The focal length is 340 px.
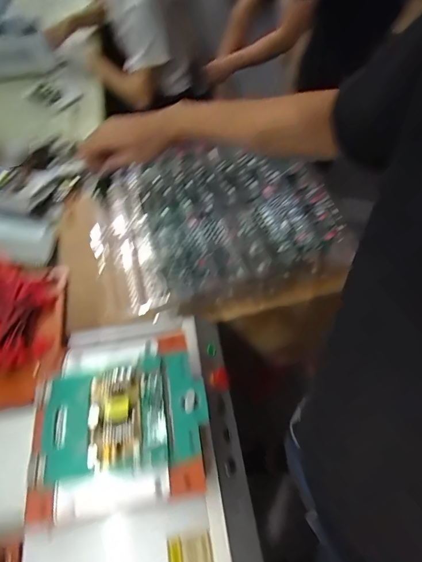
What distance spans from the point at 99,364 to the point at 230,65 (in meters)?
1.292

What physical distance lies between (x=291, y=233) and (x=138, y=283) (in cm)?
29.0

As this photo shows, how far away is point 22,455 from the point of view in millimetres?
468

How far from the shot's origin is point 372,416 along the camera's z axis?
472 mm

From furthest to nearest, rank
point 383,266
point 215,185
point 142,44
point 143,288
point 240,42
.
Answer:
point 240,42
point 142,44
point 215,185
point 143,288
point 383,266

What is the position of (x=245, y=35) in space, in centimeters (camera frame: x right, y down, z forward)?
(14.3, -103.1, 142.9)

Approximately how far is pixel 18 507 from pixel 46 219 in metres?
0.642

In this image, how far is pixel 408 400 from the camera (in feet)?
1.524

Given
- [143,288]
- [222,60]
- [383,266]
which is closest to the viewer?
[383,266]

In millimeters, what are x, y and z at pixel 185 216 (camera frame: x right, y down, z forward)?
(-48, -124, 660)

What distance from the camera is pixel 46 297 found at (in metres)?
0.562

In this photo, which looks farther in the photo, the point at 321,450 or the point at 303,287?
the point at 303,287

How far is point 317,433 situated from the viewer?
1.567 ft

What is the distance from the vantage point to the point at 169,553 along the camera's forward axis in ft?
1.338

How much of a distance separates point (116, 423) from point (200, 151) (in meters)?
0.551

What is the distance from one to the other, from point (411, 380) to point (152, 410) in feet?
1.162

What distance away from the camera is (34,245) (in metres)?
0.775

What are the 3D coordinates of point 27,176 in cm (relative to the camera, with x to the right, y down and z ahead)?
(-45.5, -25.9, 84.6)

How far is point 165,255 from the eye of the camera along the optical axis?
627 mm

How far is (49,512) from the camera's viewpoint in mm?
372

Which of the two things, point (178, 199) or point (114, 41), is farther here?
point (114, 41)

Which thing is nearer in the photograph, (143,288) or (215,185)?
(143,288)

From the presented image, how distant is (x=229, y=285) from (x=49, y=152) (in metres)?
0.677
